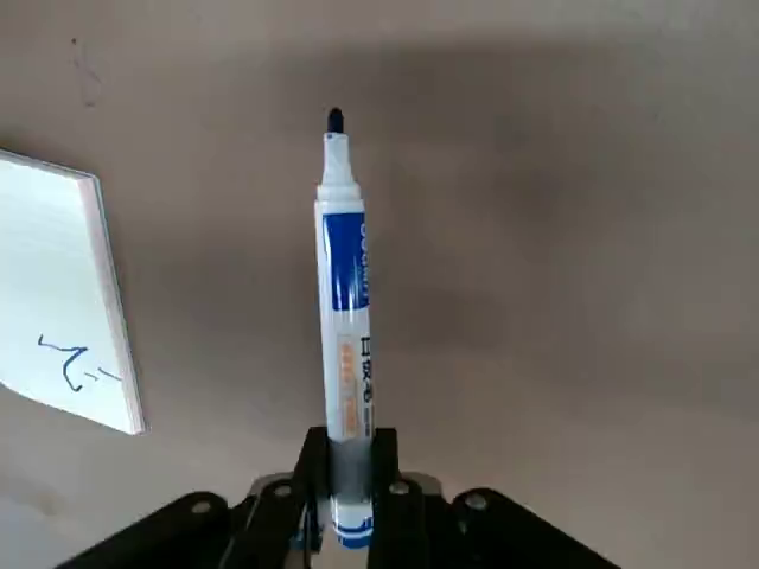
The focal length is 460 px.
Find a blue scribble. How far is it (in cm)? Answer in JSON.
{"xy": [77, 350], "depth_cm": 32.8}
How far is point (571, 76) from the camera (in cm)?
15.8
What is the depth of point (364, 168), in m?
0.199
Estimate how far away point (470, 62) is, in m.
0.166
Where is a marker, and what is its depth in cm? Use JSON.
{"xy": [338, 208], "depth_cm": 12.2}
